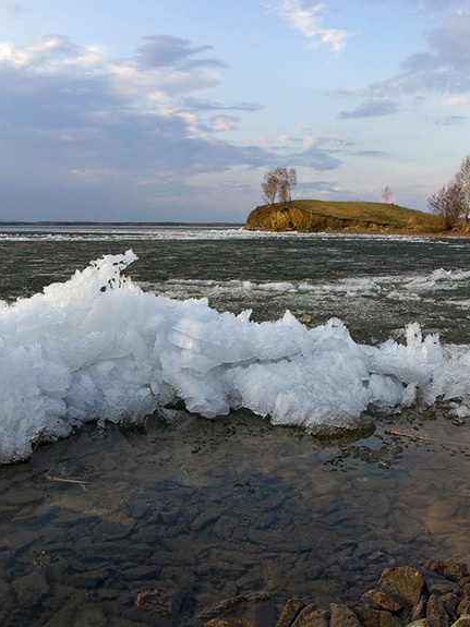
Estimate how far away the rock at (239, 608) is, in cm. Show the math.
Edge pixels: (198, 613), (279, 613)
True span ≈ 30.0 cm
Span in pixels = 279 − 198 = 81 px
Focal length ≈ 550 px
Depth = focal length × true span ÷ span in pixels = 550 × 30.0 ÷ 81 = 203.7 cm
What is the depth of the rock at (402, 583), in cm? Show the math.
Edge pixels: (384, 570), (424, 593)
True span ≈ 18.3 cm
Span in pixels = √((424 − 384)² + (593 − 570)²) = 46 px
Depth = focal length × true span ÷ span in pixels = 550 × 18.3 ÷ 46 = 218.8 cm
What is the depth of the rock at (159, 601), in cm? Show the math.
Edge pixels: (134, 598), (179, 603)
True span ≈ 17.1 cm
Span in pixels = √((179 − 134)² + (603 − 598)²) = 45 px
Depth = focal length × true span ÷ span in pixels = 550 × 17.1 ÷ 45 = 209.0 cm
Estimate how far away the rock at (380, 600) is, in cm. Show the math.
Edge pixels: (363, 593), (403, 609)
True span ≈ 15.9 cm
Span in pixels = √((403 − 363)² + (609 − 593)²) = 43 px
Depth = focal length × true span ÷ span in pixels = 550 × 15.9 ÷ 43 = 203.4 cm
